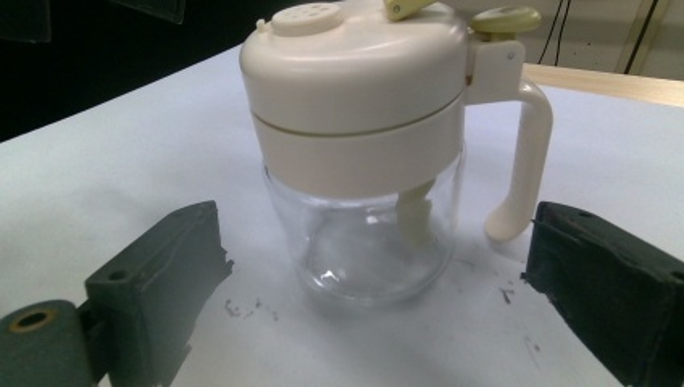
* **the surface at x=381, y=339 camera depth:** 15.0 cm.
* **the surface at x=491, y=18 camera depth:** 11.3 cm.
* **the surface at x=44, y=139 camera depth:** 35.8 cm.
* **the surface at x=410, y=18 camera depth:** 11.0 cm.
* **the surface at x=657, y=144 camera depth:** 22.7 cm.
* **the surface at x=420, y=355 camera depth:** 14.3 cm.
